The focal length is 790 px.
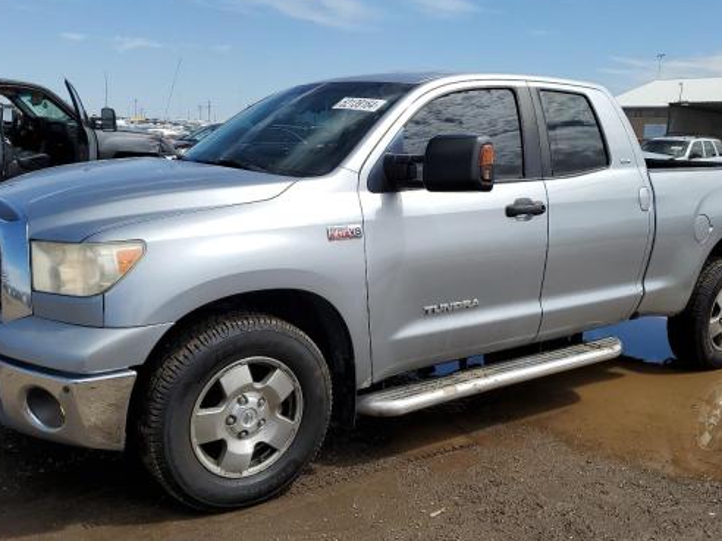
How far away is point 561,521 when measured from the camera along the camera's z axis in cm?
335

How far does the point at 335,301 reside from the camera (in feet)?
11.2

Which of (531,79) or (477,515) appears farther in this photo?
(531,79)

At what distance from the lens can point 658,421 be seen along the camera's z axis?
459 centimetres

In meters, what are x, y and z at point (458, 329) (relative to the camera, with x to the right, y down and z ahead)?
(0.48, 0.29, 3.87)

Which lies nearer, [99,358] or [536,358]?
[99,358]

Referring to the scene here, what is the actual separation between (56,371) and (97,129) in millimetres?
8822

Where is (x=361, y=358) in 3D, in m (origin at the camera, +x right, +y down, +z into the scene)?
(0.00, 0.40, 3.58)

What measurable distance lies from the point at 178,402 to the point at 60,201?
36.9 inches

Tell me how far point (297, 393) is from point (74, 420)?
90cm

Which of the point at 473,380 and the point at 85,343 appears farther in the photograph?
the point at 473,380

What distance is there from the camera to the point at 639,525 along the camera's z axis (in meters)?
3.32

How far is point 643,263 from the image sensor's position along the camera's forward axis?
15.5 feet

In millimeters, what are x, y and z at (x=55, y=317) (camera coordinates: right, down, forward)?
(-1136, 175, 2974)

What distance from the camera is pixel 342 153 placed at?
3.61 meters

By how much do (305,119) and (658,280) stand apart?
242 cm

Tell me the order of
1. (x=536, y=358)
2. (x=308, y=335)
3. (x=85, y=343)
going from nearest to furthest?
(x=85, y=343) < (x=308, y=335) < (x=536, y=358)

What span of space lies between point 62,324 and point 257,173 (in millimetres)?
1115

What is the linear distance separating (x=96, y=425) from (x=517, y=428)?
7.84 ft

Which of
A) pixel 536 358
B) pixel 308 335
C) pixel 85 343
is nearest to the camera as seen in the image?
pixel 85 343

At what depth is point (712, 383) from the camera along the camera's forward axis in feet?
17.4

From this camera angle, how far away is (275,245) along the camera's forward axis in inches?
127

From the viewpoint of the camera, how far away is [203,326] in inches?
124
